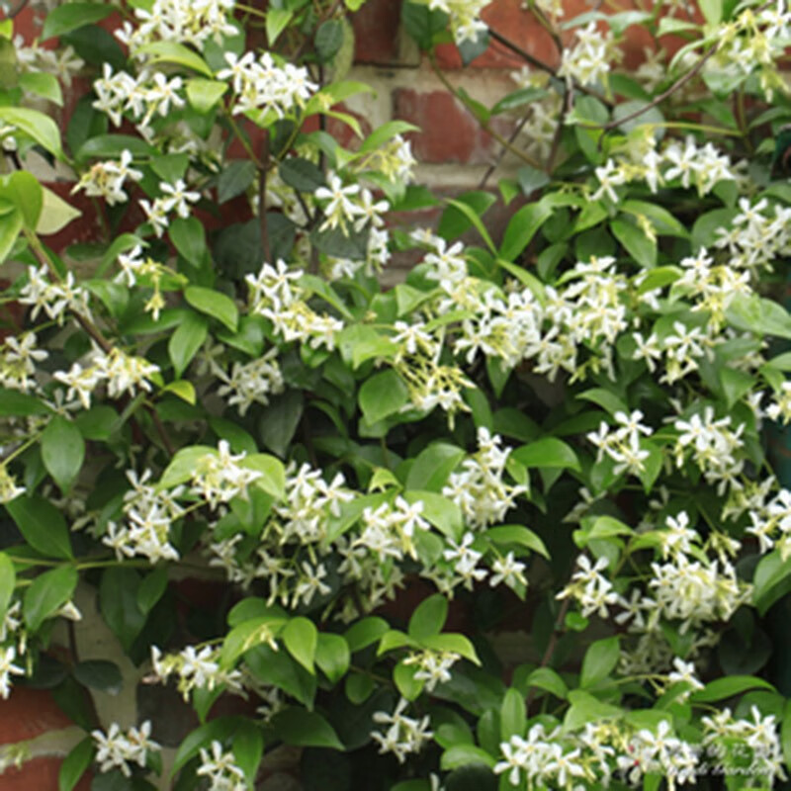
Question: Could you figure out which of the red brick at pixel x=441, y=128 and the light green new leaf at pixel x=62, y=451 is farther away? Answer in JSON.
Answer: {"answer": "red brick"}

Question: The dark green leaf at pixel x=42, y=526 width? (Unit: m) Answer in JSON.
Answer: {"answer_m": 0.03}

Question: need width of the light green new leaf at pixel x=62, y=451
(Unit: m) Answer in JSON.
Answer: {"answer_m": 0.03}

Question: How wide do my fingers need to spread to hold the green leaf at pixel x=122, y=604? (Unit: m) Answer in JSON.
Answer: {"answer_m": 0.03}

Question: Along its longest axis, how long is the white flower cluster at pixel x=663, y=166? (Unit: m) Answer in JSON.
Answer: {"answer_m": 0.11}

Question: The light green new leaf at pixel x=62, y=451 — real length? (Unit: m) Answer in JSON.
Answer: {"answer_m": 0.05}

